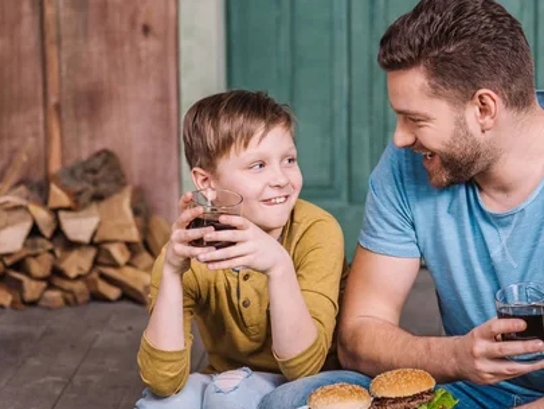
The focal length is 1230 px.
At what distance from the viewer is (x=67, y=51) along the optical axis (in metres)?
5.56

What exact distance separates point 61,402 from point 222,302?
123cm

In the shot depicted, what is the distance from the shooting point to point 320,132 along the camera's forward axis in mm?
5778

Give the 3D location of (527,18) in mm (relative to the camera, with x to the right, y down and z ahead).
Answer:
(1166, -850, 5587)

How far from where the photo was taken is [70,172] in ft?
18.2

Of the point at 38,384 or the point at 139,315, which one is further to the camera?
the point at 139,315

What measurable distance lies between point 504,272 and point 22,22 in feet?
10.9

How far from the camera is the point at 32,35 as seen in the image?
5.55 meters

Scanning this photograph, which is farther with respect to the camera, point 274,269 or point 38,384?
point 38,384

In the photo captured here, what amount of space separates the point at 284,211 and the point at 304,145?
2772 mm

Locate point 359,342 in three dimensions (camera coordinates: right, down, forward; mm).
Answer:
(212, 334, 2969)

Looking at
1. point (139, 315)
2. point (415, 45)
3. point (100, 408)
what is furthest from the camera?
point (139, 315)

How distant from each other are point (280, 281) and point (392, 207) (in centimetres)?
38

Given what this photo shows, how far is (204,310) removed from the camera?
10.4ft

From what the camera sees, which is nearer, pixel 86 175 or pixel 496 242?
pixel 496 242

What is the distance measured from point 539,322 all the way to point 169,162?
333 centimetres

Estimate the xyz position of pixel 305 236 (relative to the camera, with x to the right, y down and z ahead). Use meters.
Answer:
(0.09, 0.08, 3.15)

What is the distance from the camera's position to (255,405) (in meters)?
2.96

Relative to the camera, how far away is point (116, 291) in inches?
211

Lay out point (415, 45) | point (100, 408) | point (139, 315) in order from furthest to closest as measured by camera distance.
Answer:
point (139, 315) → point (100, 408) → point (415, 45)

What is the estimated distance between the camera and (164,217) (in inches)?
224

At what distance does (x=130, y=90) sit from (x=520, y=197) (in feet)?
10.0

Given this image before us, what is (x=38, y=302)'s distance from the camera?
5314 mm
